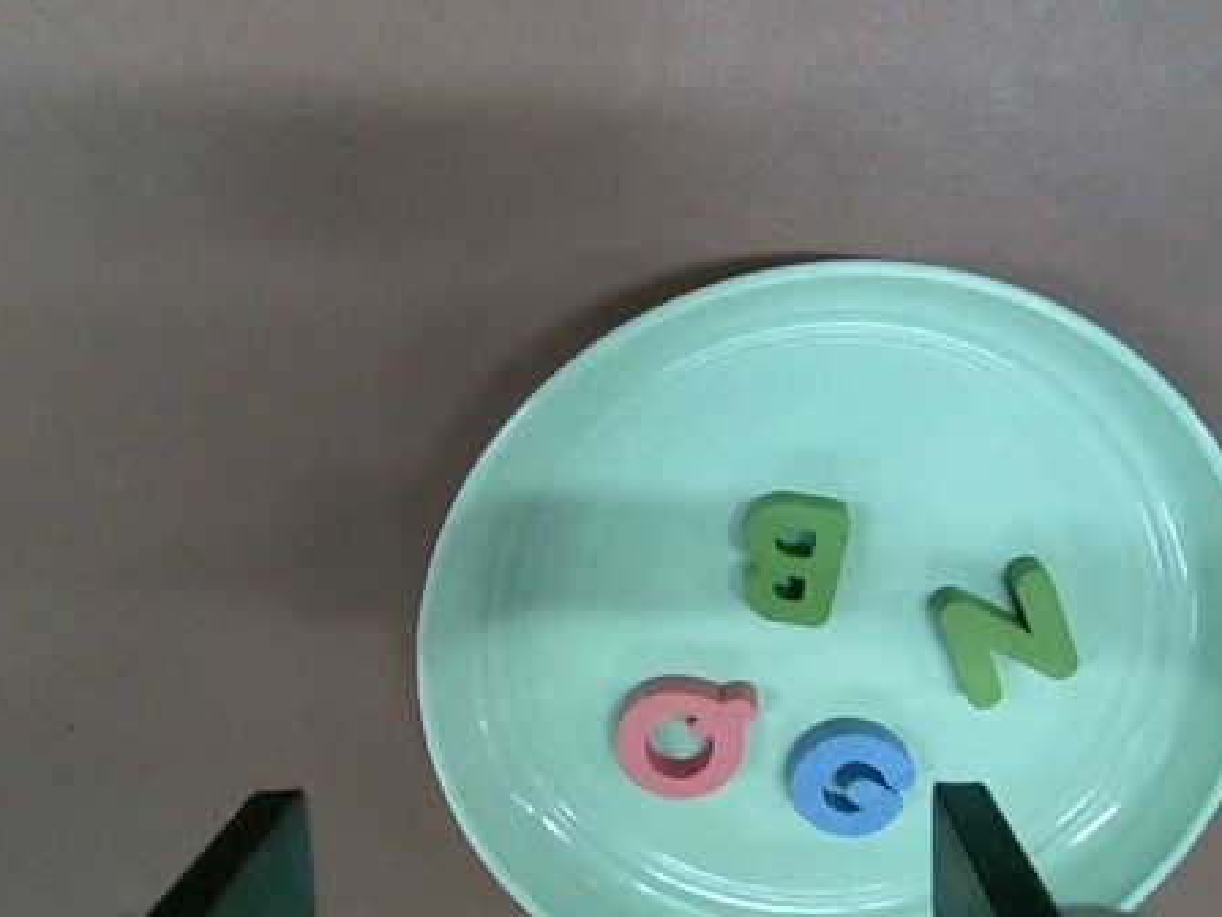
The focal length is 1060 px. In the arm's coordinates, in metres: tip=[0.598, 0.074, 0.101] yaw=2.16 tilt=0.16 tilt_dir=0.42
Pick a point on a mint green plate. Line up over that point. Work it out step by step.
Mint green plate: pixel (986, 429)
Going straight down, the gripper lands at: (652, 555)
Offset right in the picture ~ 0.080 m
Offset up in the picture ~ 0.031 m
Picture right, in the arm's axes = (cos(yaw), sin(yaw)) = (cos(2.16), sin(2.16)) = (-0.556, 0.831)
Picture up, in the arm's axes = (-sin(yaw), cos(yaw)) = (-0.831, -0.556)
Move = offset right * picture right + offset up * picture up = 0.080 * (-0.556, 0.831) + 0.031 * (-0.831, -0.556) = (-0.070, 0.049) m
New position = tip + move = (0.598, 0.074) + (-0.070, 0.049) = (0.528, 0.123) m
Length of the move = sqrt((-0.070)**2 + 0.049**2) = 0.085 m
Already lined up (within 0.02 m)? 0.085 >= 0.02, so no
